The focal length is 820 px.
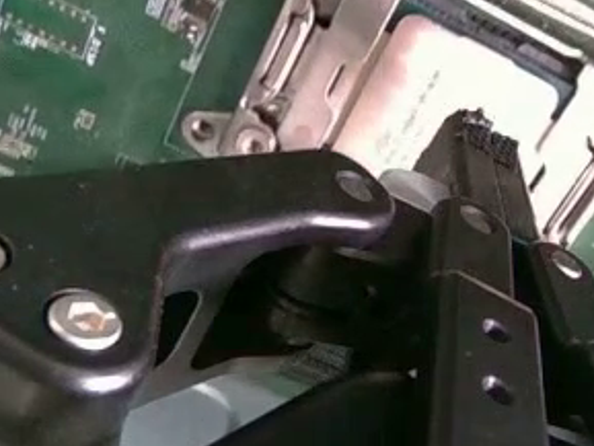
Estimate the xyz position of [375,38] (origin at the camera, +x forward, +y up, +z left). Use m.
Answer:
(0.169, 0.039, -0.016)

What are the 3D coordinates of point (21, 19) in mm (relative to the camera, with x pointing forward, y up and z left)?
(189, 45, 60)

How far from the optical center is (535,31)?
16.4cm

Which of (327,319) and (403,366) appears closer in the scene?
(403,366)

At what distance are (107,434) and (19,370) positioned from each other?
0.036ft

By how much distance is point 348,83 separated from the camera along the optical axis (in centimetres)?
17.5

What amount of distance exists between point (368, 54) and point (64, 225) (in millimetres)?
100

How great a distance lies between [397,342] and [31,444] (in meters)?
0.048

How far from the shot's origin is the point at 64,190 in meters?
0.091

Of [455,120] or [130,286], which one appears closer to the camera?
[130,286]

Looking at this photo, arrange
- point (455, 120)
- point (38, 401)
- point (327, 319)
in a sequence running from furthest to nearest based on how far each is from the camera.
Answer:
point (455, 120), point (327, 319), point (38, 401)

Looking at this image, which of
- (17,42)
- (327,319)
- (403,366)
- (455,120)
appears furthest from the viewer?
(17,42)

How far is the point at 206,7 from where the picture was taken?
180 mm

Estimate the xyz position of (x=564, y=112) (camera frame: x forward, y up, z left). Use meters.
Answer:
(0.171, 0.024, -0.058)

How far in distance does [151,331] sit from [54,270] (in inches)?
0.43

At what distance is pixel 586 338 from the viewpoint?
105mm

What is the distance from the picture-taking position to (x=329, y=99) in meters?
0.178

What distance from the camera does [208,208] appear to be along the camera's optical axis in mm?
98

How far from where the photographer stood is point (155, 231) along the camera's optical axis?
91mm

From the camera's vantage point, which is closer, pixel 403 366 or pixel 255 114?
pixel 403 366

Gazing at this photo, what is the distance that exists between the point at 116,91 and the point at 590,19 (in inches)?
4.23

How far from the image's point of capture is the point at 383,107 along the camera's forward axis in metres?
0.176
